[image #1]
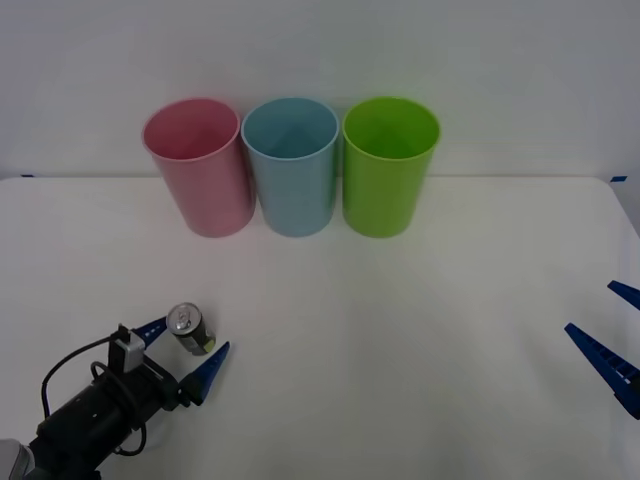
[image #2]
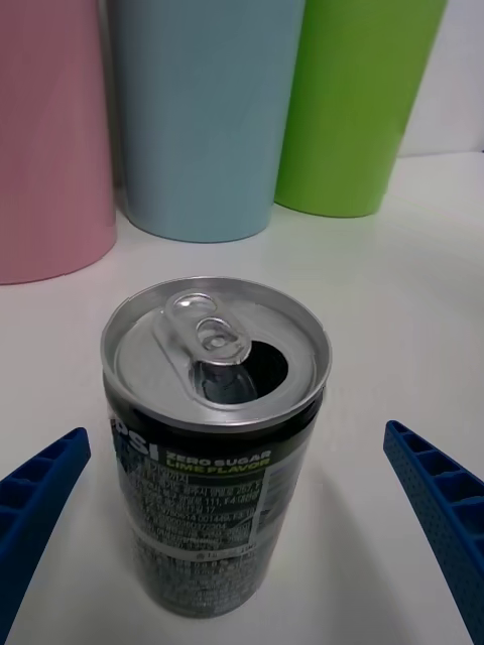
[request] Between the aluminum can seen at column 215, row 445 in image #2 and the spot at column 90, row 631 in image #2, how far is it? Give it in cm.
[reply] ~10.4 centimetres
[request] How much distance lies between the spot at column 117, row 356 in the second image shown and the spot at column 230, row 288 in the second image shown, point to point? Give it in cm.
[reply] ~3.6 centimetres
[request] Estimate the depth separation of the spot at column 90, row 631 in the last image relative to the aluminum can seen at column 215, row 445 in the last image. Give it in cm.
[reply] ~5.3 centimetres
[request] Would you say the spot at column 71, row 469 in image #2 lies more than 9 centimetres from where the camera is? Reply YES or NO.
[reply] YES
